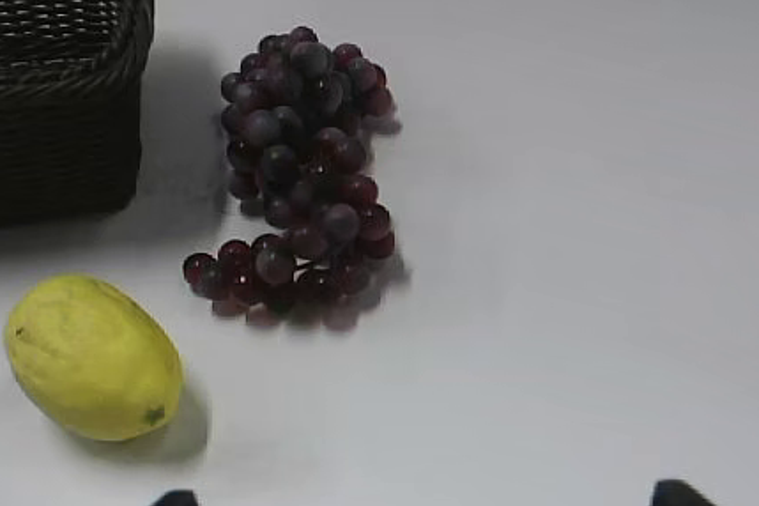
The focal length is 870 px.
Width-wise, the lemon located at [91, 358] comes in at 8 centimetres.
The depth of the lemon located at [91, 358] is 36 centimetres.
